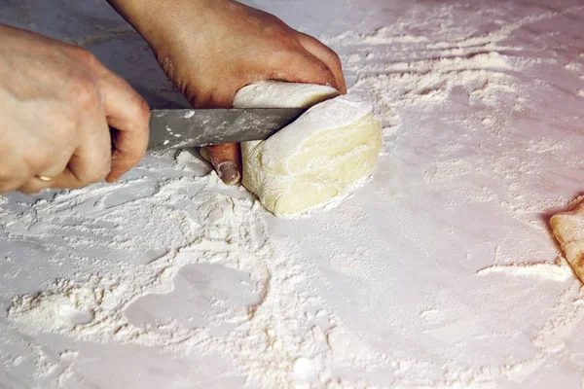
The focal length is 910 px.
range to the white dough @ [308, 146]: 77 cm.
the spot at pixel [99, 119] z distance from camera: 65 cm.
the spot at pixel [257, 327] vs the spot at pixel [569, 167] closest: The spot at pixel [257, 327].
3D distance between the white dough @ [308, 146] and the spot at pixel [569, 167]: 27 cm.
